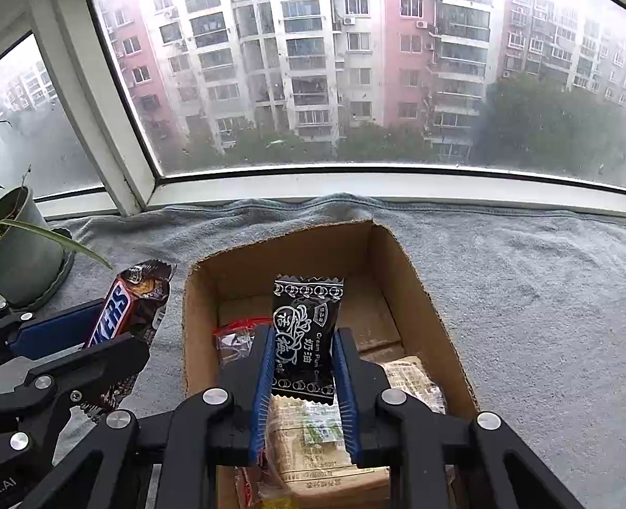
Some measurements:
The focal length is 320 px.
How far is pixel (518, 269) away from pixel (228, 431)?
A) 32.8 cm
B) 69.9 cm
-> A
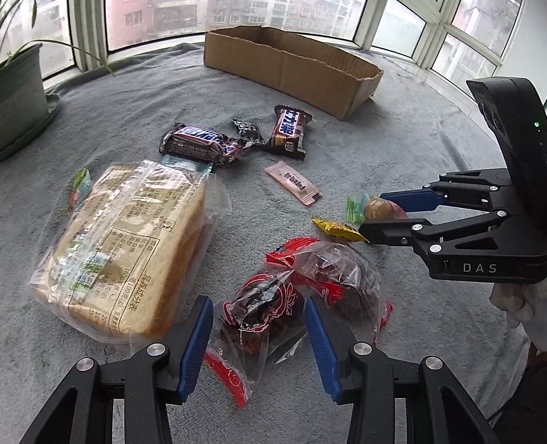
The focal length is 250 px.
How far is pixel (126, 321) away from pixel (216, 102)?
A) 8.2 cm
B) 25.7 cm
C) 14.5 cm
D) 45.4 cm
-> B
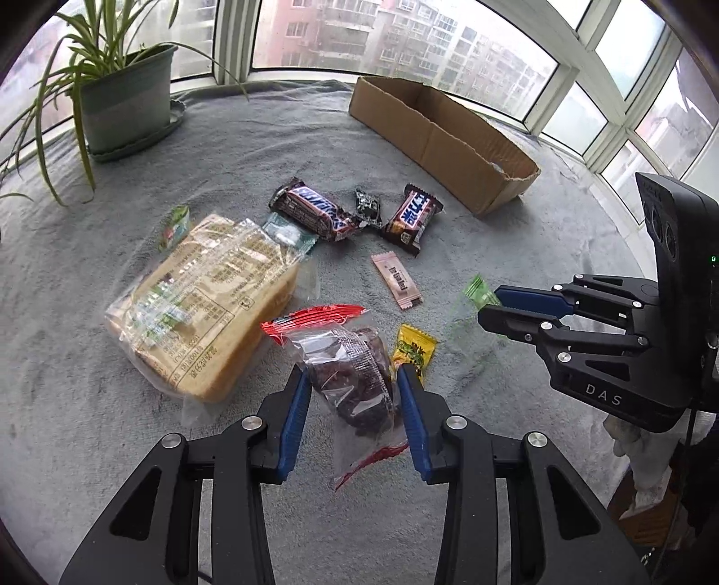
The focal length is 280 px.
How far is pixel (505, 246) away from pixel (265, 144)?
A) 18.9 cm
B) 28.9 cm
-> B
